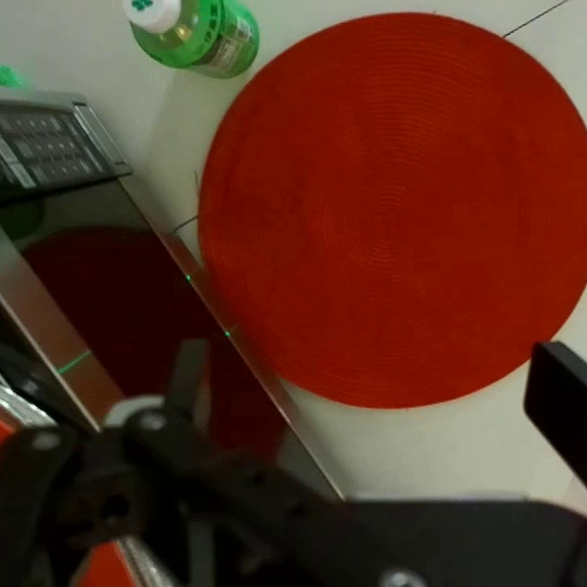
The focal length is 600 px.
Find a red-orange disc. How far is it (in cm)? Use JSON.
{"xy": [403, 210], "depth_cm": 55.8}
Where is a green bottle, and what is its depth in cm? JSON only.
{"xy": [196, 35], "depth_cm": 38.9}
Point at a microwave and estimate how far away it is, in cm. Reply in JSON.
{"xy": [30, 275], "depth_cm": 35.1}
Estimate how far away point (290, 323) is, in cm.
61.0
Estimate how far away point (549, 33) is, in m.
0.501
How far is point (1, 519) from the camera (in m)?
0.088
